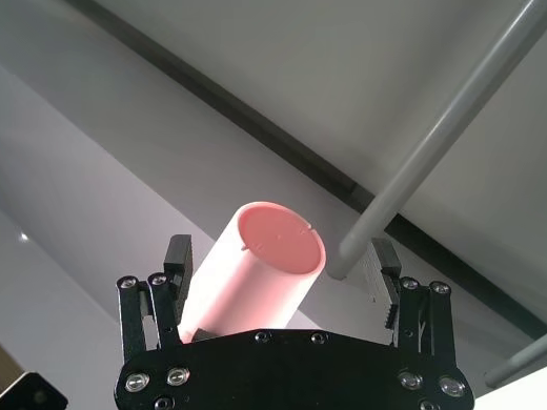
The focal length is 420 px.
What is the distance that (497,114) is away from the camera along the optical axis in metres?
0.77

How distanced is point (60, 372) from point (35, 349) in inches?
3.51

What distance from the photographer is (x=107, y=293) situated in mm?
1075

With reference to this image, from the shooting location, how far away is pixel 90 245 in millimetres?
1017

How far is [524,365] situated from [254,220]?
2.379 ft

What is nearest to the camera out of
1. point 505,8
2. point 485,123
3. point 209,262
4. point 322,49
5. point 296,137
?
point 209,262

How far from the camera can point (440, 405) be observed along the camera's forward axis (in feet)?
0.34

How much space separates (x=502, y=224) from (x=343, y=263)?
1.102 feet

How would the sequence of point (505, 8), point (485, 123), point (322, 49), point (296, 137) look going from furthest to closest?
1. point (296, 137)
2. point (322, 49)
3. point (485, 123)
4. point (505, 8)

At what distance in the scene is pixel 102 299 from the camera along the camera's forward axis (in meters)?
1.10

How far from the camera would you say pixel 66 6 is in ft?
3.93

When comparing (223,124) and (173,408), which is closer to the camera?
(173,408)

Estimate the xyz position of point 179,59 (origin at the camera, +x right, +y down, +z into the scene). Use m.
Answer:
(-0.256, -0.396, 1.105)

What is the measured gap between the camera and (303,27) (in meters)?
0.88

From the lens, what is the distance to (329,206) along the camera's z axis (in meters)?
1.00

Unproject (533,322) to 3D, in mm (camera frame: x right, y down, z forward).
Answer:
(575, 259, 946)

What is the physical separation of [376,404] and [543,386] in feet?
1.42

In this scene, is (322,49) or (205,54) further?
(205,54)

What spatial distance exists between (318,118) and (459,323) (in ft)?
1.75

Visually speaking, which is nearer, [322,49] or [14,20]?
[322,49]

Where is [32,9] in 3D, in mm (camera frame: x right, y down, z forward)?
(-676, -547, 1106)

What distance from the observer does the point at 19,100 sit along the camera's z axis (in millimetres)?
911

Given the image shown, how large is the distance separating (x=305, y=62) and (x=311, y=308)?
1.718 feet
